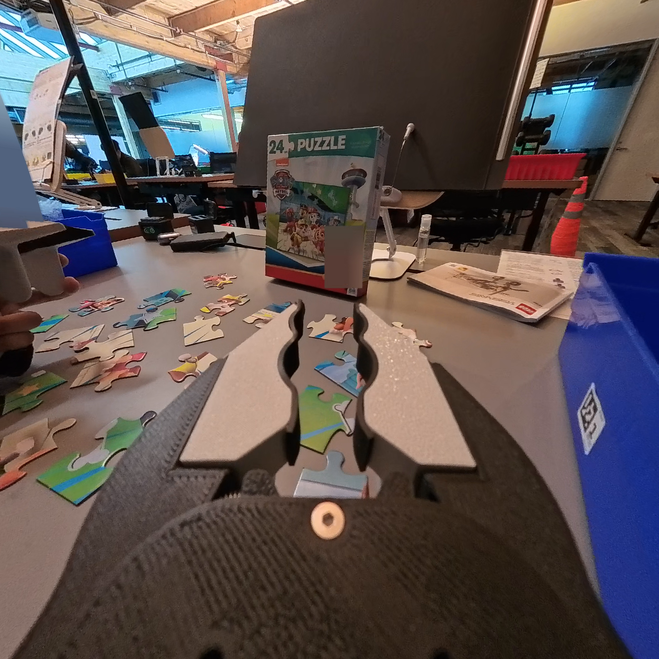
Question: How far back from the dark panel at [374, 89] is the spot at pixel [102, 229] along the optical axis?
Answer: Around 14.0 cm, I think.

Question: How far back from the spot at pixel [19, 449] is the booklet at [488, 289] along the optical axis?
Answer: Around 21.0 cm, I think.

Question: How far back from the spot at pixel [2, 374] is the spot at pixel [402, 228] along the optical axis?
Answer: Around 373.3 cm, I think.

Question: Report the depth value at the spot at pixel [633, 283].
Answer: Maybe 24.3 cm.

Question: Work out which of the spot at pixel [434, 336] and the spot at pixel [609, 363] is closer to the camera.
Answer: Pretty sure it's the spot at pixel [609, 363].

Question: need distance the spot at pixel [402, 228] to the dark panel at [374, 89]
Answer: Close to 389.5 cm.

